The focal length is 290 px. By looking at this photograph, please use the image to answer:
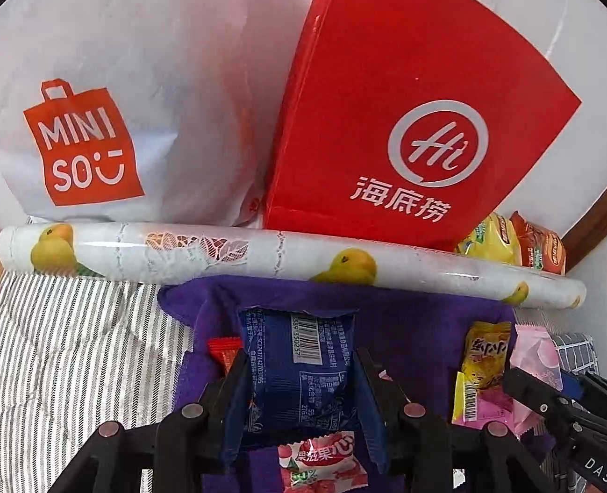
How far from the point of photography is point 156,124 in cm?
14.3

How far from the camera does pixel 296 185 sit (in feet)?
0.76

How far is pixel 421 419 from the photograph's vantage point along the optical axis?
0.217 ft

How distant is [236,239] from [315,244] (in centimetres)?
6.0

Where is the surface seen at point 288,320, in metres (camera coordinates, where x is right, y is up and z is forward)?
(-0.006, -0.031, 0.116)

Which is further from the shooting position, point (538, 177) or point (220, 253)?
point (538, 177)

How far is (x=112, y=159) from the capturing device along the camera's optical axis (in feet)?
0.50

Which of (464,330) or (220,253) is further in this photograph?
(464,330)

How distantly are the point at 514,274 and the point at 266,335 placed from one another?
0.33 meters

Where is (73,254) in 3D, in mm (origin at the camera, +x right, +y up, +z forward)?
(-181, 1, 173)

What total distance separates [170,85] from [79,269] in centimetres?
16.1

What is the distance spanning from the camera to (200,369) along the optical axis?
0.16m

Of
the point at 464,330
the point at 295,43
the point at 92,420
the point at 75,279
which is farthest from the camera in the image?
the point at 464,330

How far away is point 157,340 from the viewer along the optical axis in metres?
0.20

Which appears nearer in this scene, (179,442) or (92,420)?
(179,442)

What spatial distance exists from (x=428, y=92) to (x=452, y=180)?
0.09 m

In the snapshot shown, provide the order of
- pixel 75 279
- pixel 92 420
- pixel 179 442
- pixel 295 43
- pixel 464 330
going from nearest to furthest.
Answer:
pixel 179 442 < pixel 92 420 < pixel 75 279 < pixel 295 43 < pixel 464 330

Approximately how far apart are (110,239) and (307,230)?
0.573ft

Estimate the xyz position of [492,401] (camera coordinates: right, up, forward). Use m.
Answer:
(0.170, -0.131, 0.186)

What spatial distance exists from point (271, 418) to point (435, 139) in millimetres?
208

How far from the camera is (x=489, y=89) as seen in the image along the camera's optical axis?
0.15m

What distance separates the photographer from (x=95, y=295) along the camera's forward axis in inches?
8.11

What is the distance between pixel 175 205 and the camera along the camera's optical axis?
0.654ft
